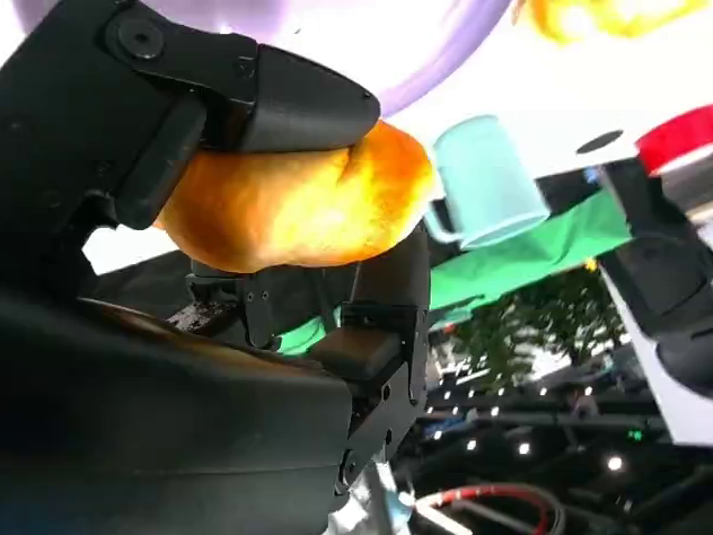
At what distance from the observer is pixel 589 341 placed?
369.2 cm

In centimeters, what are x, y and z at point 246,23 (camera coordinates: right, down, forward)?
(-4.7, -10.5, 18.9)

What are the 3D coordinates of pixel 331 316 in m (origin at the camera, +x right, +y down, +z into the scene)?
(-0.044, 0.085, 0.765)

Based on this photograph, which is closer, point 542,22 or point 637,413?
point 542,22

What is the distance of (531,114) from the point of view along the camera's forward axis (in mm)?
394

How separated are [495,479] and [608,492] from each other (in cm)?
117.8

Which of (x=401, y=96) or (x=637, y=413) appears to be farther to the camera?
(x=637, y=413)

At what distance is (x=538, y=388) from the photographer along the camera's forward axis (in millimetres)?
4792

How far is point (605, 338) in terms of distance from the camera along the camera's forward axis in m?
3.666

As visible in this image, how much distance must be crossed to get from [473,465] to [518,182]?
5.344 m

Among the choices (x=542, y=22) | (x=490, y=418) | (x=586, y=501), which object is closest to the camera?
(x=542, y=22)

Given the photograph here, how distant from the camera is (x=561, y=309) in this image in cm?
374.8

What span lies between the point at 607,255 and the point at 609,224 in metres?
0.286

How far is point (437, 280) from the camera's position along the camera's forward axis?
83.3cm

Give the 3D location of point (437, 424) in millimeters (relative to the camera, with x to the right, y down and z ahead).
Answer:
(978, 1916, 5343)

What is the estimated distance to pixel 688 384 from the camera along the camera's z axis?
1.099m

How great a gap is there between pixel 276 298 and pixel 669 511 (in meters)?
4.338

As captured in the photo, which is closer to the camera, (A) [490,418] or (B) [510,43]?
(B) [510,43]

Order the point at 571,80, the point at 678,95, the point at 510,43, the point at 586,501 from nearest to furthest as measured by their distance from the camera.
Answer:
the point at 510,43
the point at 571,80
the point at 678,95
the point at 586,501

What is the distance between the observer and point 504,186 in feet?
1.173

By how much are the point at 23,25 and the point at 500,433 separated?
544.6 centimetres

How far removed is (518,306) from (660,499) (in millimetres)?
2004

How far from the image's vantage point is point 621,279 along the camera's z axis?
45.31 inches
